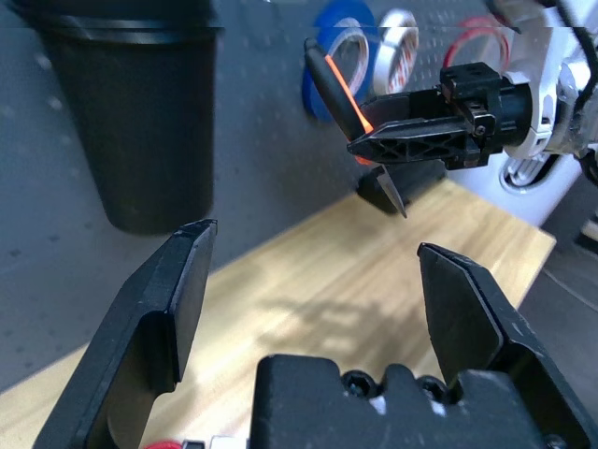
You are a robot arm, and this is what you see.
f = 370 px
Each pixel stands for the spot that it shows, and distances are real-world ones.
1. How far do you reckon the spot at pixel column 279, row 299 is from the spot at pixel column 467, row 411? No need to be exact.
roughly 40 cm
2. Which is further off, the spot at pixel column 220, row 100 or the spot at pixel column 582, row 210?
the spot at pixel column 582, row 210
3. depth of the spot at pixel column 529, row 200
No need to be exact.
roughly 101 cm
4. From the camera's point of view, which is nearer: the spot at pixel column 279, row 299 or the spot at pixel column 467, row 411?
the spot at pixel column 467, row 411
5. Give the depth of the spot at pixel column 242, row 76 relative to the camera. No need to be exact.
roughly 30 cm
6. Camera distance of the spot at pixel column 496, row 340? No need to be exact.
roughly 8 cm
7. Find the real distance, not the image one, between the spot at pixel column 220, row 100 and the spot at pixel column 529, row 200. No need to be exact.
roughly 99 cm
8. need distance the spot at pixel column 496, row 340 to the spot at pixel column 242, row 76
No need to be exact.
roughly 28 cm
